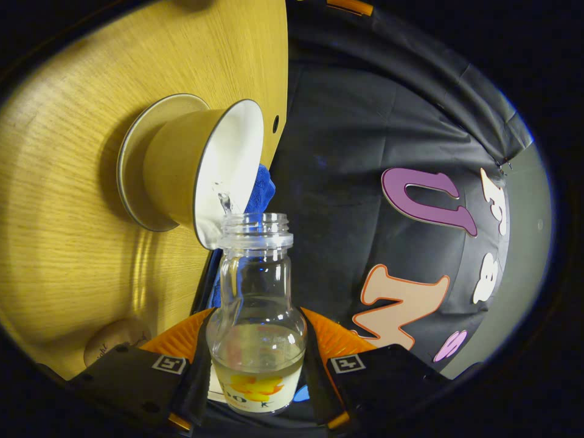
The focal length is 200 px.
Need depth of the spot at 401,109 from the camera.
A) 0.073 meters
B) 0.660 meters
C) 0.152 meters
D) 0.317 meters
B
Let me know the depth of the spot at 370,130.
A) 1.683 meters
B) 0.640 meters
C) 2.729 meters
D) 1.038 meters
B
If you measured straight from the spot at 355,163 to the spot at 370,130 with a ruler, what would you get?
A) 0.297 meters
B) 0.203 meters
B
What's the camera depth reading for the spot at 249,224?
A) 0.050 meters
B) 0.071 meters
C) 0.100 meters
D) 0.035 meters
C
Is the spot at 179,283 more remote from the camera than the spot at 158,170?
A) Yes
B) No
A
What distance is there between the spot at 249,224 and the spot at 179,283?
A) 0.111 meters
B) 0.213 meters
B
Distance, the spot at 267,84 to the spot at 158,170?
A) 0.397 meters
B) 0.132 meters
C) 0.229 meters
A
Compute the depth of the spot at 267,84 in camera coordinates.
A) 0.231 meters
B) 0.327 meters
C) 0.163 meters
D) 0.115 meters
B
